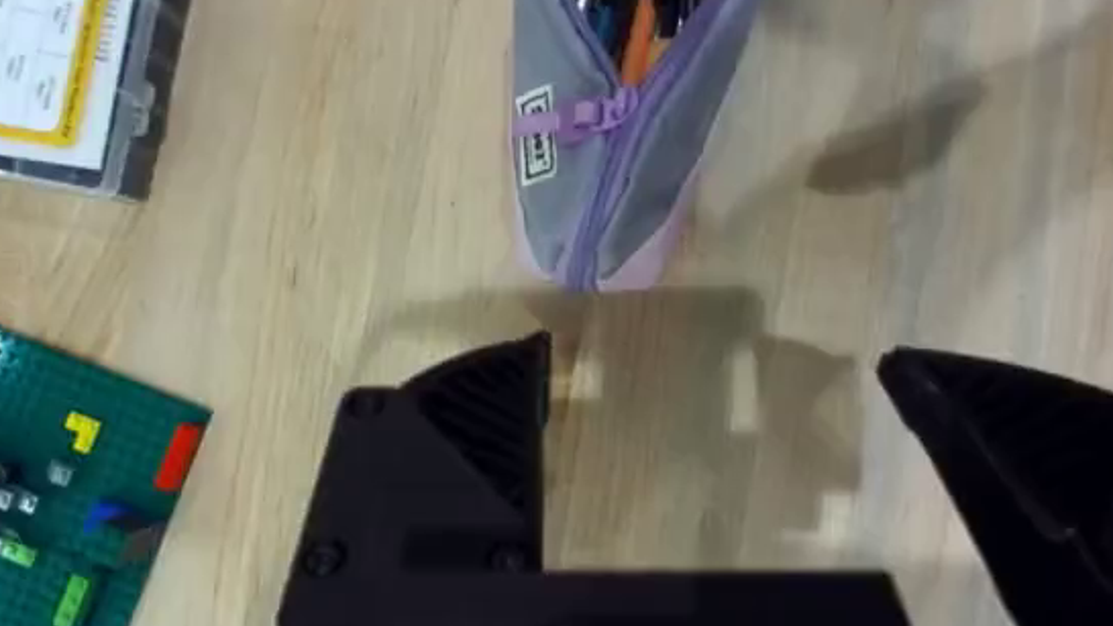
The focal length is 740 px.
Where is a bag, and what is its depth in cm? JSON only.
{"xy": [608, 137], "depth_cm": 28.0}
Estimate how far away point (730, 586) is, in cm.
10.5
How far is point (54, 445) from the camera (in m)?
0.369
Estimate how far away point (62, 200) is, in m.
0.384
